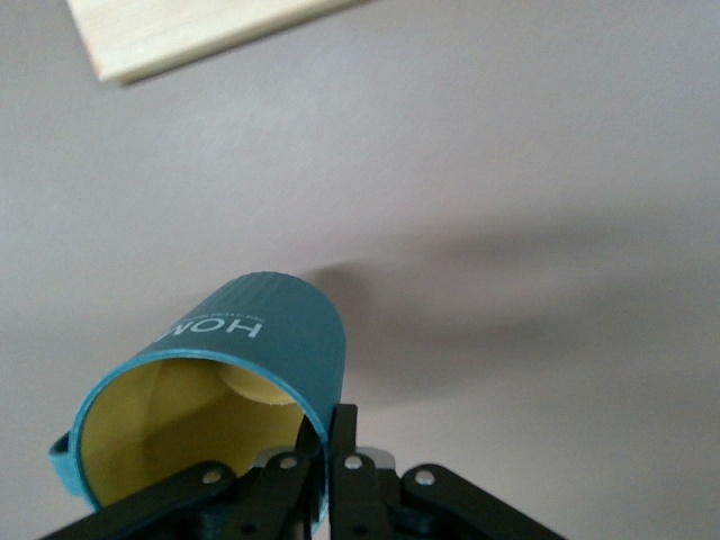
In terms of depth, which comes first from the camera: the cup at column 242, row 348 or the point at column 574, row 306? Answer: The cup at column 242, row 348.
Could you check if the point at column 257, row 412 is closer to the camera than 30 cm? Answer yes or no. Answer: Yes.
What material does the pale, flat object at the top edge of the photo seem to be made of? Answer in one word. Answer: Wood
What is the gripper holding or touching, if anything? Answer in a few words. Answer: The rim of a blue mug
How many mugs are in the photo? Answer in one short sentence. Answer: There is one mug.
